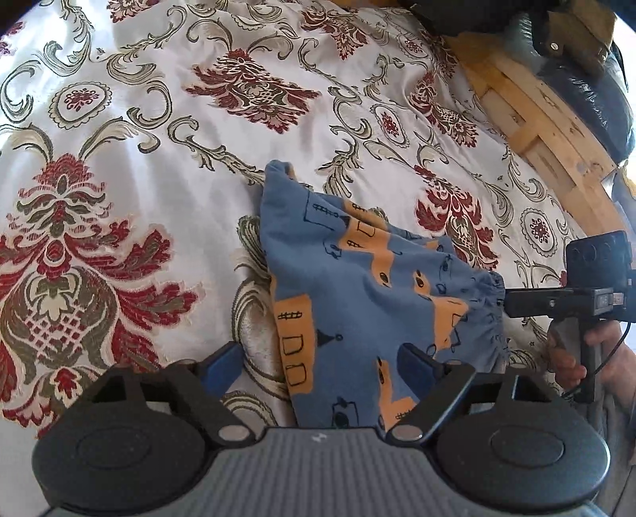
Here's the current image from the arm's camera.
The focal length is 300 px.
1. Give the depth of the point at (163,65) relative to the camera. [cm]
roughly 23.0 centimetres
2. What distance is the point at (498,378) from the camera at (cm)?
roughly 7.8 centimetres
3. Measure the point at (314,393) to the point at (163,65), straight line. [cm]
roughly 35.3 centimetres
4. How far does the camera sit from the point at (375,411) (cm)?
roughly 13.9 centimetres
